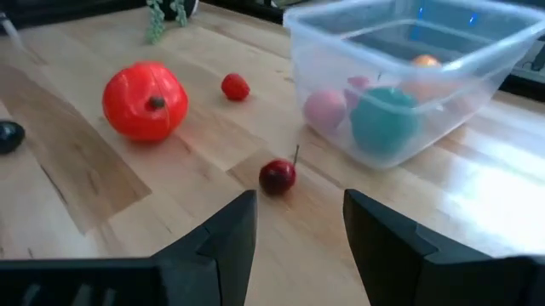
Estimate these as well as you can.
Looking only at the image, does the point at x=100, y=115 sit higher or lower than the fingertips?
In the image, the point at x=100, y=115 appears higher than the fingertips.
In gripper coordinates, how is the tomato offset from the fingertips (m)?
0.102 metres left, 0.025 metres up and 0.095 metres forward.
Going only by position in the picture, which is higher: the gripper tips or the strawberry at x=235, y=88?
The strawberry at x=235, y=88 is higher in the picture.
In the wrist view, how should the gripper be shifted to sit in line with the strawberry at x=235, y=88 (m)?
Roughly 0.051 metres left and 0.021 metres up.
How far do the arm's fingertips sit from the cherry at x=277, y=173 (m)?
My estimate: 0.060 metres.
